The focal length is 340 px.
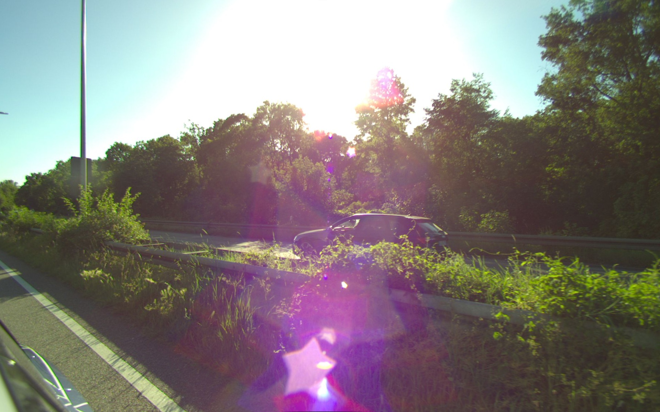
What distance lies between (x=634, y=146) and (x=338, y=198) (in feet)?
58.0

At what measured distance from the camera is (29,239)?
45.7ft

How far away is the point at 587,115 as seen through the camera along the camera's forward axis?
21071mm

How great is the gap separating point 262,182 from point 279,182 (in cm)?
177

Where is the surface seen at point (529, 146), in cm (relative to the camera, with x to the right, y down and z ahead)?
(1513, -424, 2539)

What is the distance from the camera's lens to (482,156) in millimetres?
28730

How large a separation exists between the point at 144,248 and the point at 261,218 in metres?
19.1

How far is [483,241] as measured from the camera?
7.24m

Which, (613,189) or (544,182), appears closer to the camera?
(613,189)

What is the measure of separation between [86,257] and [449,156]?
86.7ft

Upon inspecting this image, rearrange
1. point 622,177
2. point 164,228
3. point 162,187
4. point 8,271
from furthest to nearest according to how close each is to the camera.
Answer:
1. point 162,187
2. point 164,228
3. point 622,177
4. point 8,271

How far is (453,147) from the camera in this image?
27176 millimetres

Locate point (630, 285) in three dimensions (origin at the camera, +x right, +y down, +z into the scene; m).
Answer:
(6.31, 1.63, 7.08)

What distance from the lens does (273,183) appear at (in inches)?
1035

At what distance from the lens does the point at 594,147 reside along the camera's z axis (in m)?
19.2

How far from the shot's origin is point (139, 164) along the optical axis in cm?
4193

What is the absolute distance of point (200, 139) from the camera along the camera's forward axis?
6269 centimetres

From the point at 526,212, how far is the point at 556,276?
1986cm

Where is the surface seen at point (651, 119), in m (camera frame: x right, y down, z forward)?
(18.49, -4.68, 19.41)

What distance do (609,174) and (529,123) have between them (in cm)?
936

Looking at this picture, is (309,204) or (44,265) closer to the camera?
(44,265)

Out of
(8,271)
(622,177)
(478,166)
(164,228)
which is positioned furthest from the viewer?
(478,166)

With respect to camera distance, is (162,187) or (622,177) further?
(162,187)
